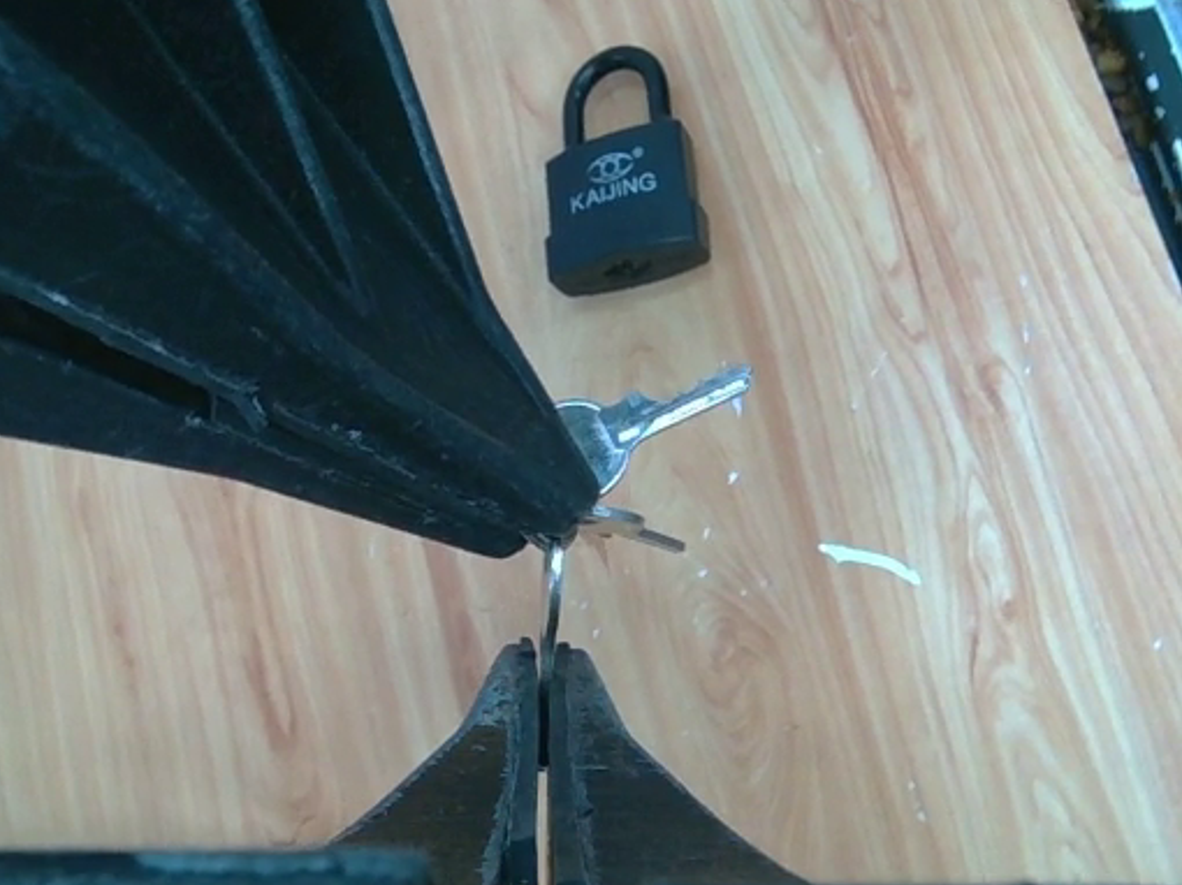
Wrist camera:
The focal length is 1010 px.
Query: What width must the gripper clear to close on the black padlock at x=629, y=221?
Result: The black padlock at x=629, y=221: about 5.3 cm.
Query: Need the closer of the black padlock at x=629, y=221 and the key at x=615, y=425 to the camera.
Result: The key is closer.
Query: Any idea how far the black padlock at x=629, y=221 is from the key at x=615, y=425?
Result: 23.3 cm or so.
